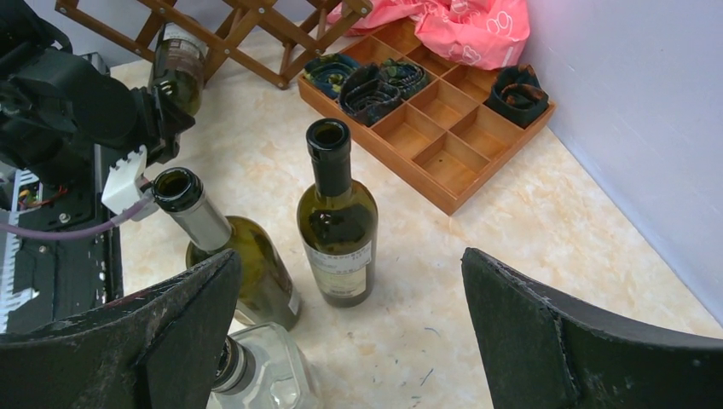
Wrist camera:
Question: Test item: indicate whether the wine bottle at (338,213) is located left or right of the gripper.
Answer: With the gripper as reference, the wine bottle at (338,213) sits to the left.

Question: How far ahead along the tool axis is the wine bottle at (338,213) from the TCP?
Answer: The wine bottle at (338,213) lies ahead of the gripper tips, along the gripper axis, by 0.113 m.

